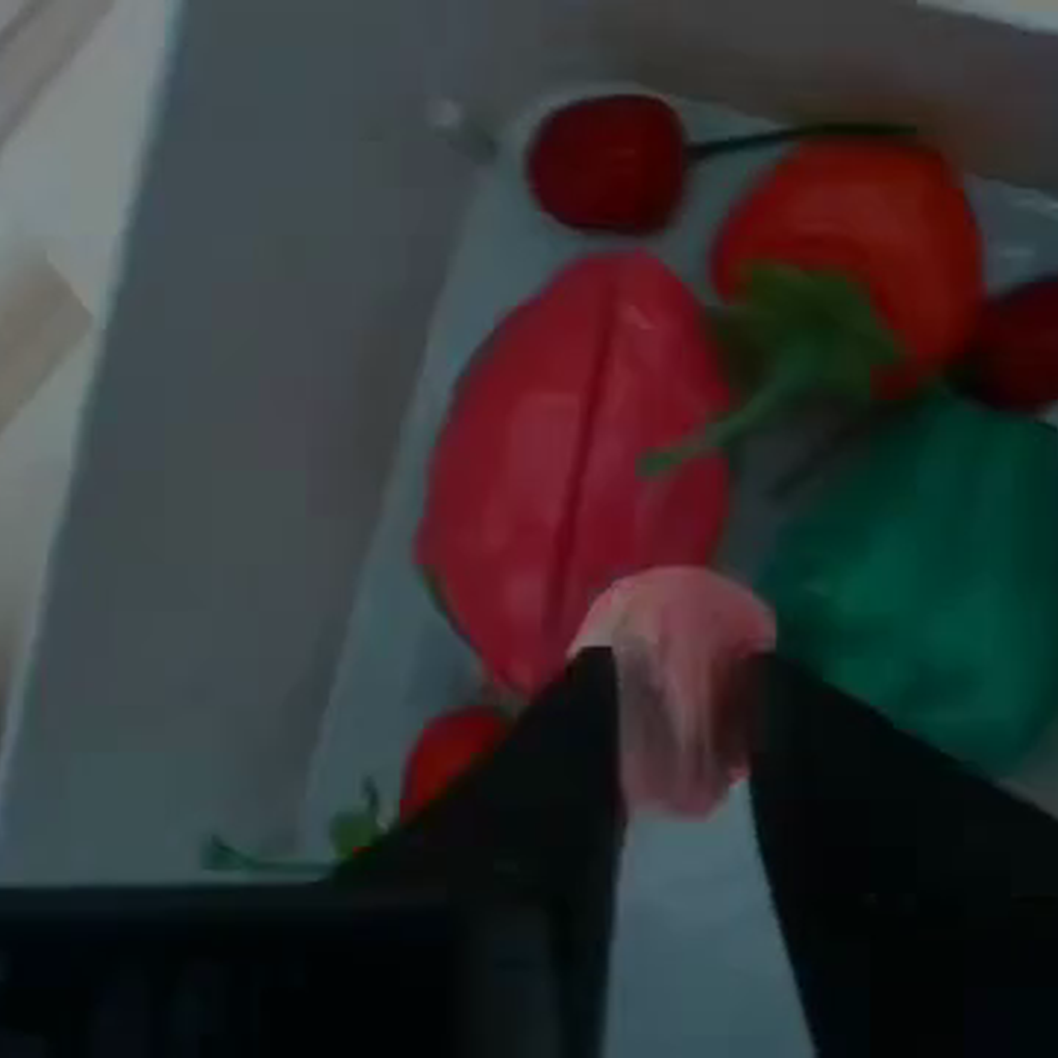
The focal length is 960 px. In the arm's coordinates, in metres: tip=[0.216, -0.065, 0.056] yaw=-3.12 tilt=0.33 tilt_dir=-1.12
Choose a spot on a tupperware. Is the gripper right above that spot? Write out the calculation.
Tupperware: at (236, 442)
Where the gripper would land: (682, 704)
Error right in the image ≈ -0.064 m
Error up in the image ≈ 0.031 m
Image right, in the arm's axes = (cos(yaw), sin(yaw)) = (cos(-3.12), sin(-3.12)) = (-1.000, -0.022)
Image up, in the arm's axes = (-sin(yaw), cos(yaw)) = (0.022, -1.000)
Move = error right × image right + error up × image up = -0.064 × (-1.000, -0.022) + 0.031 × (0.022, -1.000) = (0.065, -0.030) m
Target = tip + move = (0.216, -0.065) + (0.065, -0.030) = (0.281, -0.095) m
Distance to move = √(0.065² + (-0.030)²) = 0.072 m
Lined up (within 0.02 m)? 0.072 ≥ 0.02, so no
